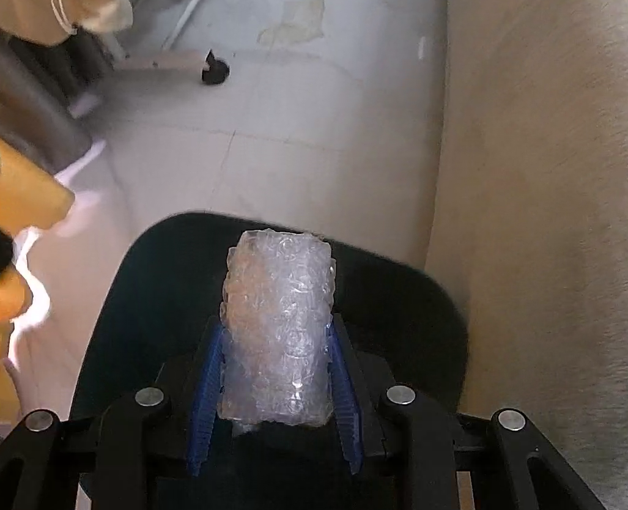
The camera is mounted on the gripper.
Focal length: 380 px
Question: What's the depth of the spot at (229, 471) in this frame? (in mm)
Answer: That's 357 mm.

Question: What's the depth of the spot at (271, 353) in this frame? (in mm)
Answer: That's 102 mm.

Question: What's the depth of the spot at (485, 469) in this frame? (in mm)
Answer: That's 65 mm.

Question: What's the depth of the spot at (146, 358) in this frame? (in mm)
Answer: That's 266 mm.

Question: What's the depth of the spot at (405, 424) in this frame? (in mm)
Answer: That's 72 mm.

